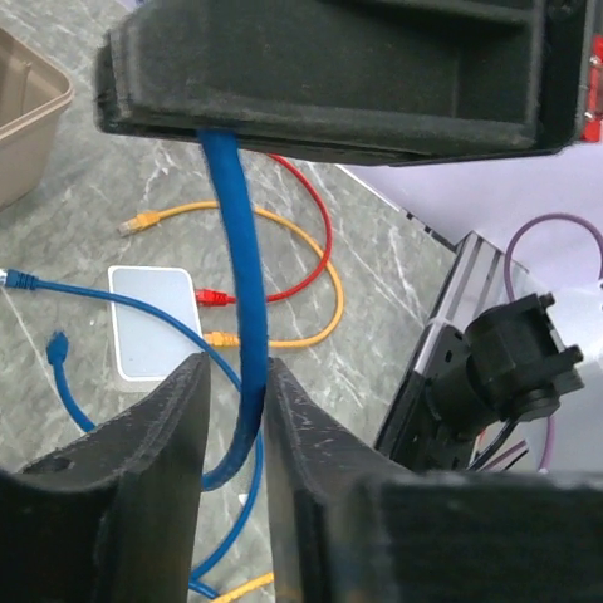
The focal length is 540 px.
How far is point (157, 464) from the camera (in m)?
0.08
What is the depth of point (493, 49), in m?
0.11
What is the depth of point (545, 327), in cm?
41.0
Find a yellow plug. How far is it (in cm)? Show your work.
Position in the image: (146, 219)
Opposite edges: (119, 233), (158, 213)
Span in the image = sqrt((158 - 119)^2 + (233 - 213)^2) = 44 px
Actual span ≈ 4.2 cm
Depth = focal length * actual span / span in the image = 540 * 4.2 / 44 = 51.5 cm
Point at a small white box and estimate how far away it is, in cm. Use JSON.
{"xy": [153, 348], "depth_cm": 41.5}
